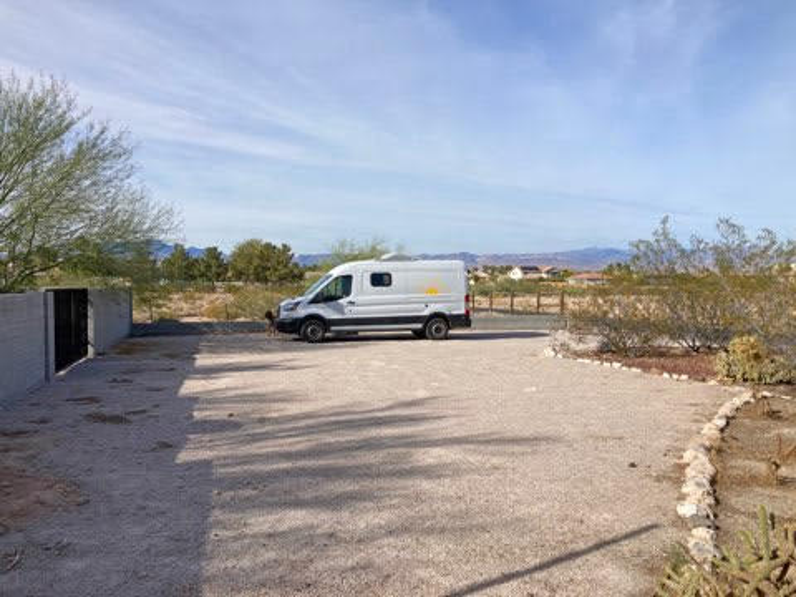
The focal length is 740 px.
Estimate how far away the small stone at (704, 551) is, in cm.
447.3
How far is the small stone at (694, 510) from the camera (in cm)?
527.0
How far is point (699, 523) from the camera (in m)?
5.074
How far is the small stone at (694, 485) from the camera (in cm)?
583.0
